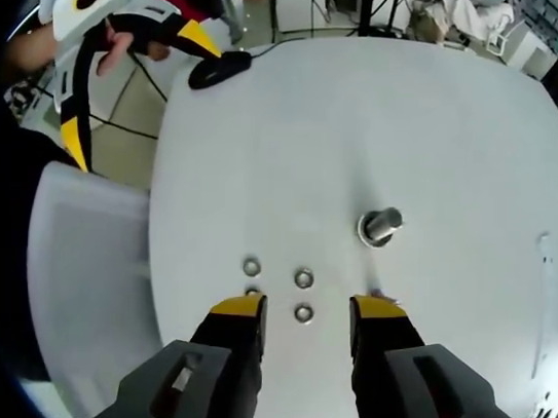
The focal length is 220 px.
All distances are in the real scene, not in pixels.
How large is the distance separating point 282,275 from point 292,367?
0.328 ft

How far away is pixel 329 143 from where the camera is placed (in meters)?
0.239

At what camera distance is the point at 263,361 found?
0.186m

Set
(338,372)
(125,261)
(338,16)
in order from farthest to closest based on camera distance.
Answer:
(338,16) → (125,261) → (338,372)

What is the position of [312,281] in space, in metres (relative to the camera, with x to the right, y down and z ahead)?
(0.032, 0.071, 0.201)

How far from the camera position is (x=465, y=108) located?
228mm

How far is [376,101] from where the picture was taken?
0.812 ft

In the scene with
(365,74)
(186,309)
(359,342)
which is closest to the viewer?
(359,342)

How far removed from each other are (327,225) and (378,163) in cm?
9.3

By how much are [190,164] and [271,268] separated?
0.535ft

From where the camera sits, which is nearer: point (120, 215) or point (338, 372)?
point (338, 372)

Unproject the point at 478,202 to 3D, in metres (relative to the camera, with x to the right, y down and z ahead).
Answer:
(0.250, -0.006, 0.191)

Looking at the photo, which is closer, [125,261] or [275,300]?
[275,300]

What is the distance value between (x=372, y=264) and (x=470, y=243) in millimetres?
132

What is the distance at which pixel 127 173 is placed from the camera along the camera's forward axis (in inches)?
48.10

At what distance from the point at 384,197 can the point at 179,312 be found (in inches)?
10.34

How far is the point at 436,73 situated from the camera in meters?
0.252

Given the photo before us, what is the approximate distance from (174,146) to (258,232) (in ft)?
0.578

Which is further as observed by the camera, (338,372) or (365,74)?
(365,74)

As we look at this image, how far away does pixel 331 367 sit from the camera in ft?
0.571

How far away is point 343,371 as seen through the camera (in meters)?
0.171

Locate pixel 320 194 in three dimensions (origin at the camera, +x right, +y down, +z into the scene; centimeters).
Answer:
(4.3, -1.5, 22.4)

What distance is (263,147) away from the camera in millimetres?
249
